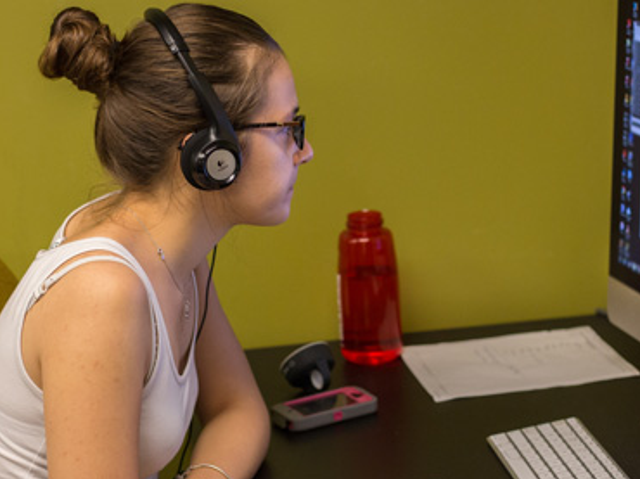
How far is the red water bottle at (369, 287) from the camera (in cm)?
180.5
